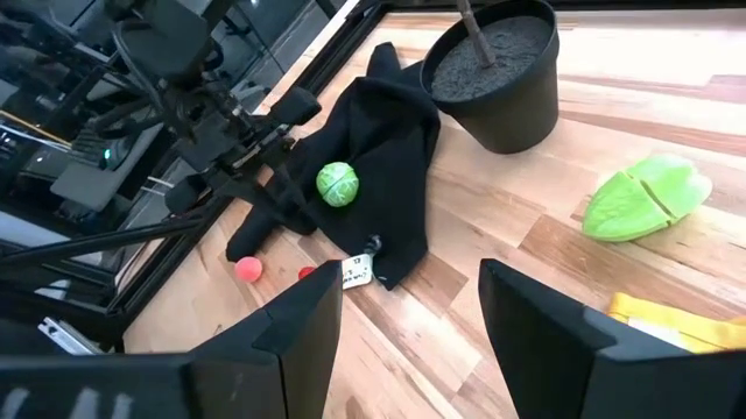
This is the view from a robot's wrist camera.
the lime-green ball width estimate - 53 millimeters
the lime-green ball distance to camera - 446 millimeters
